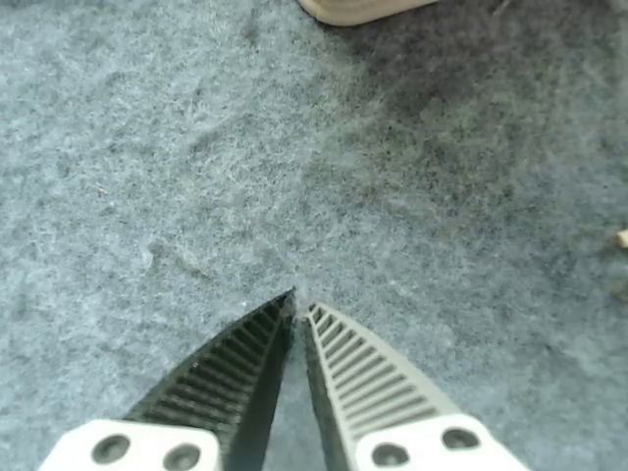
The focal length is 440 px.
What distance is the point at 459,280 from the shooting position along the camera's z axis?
13.1 centimetres

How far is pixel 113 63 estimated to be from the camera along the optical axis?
15.4cm

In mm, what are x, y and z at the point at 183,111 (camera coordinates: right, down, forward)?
(-43, -41, 149)

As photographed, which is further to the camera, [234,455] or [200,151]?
[200,151]

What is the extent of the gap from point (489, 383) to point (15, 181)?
0.169 meters

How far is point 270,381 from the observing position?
106 millimetres

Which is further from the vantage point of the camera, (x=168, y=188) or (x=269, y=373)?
(x=168, y=188)

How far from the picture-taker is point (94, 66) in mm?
155

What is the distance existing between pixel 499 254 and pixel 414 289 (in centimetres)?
2.7

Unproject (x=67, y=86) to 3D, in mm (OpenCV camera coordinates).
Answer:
(-86, -52, 156)

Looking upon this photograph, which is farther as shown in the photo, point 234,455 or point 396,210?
point 396,210

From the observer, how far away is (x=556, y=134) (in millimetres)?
131

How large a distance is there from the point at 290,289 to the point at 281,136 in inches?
1.94

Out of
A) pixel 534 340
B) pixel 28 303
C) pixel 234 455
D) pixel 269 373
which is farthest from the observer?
pixel 28 303

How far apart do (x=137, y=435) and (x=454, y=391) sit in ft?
0.295

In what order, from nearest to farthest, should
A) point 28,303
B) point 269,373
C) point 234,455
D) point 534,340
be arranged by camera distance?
point 234,455 → point 269,373 → point 534,340 → point 28,303

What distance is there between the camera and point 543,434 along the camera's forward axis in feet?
0.410

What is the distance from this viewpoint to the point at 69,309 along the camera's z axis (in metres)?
0.149

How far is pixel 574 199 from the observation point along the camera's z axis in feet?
0.423

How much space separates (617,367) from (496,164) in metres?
0.066

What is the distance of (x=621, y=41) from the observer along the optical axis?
131 millimetres

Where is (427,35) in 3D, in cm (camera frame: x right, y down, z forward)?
(3.6, -6.2, 14.0)
